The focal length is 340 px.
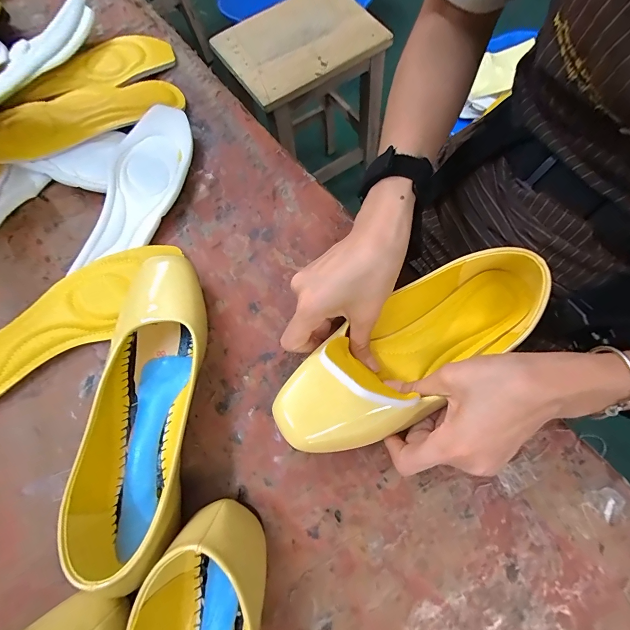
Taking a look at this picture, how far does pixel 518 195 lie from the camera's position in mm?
324

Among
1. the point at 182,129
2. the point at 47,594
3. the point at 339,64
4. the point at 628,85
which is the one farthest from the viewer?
the point at 339,64

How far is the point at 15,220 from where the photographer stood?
36.4 centimetres

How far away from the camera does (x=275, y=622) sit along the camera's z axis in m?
0.245

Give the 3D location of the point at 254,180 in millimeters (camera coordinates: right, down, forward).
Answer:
(-66, -148, 372)

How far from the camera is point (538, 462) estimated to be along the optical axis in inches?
10.80

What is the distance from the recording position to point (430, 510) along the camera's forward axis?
0.876 ft

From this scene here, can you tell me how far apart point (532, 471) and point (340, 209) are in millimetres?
292

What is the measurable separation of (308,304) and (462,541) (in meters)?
0.217

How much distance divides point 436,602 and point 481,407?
0.500ft

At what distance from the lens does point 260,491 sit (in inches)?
10.81

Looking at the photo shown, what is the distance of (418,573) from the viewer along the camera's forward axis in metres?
0.255

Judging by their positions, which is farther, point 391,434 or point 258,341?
point 258,341

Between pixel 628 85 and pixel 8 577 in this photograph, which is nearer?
pixel 628 85

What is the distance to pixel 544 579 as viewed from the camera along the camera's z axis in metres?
0.250

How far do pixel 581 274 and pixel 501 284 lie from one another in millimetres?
90

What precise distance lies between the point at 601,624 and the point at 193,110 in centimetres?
60.5

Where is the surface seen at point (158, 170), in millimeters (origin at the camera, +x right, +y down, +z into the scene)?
(-167, -154, 360)

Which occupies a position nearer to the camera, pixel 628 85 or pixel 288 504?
pixel 628 85

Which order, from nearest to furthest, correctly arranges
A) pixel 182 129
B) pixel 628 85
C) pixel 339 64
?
pixel 628 85 → pixel 182 129 → pixel 339 64

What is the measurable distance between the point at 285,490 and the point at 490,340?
21.5 centimetres

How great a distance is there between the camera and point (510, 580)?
0.821ft

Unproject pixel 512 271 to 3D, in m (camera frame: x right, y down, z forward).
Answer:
(0.179, -0.040, 0.307)
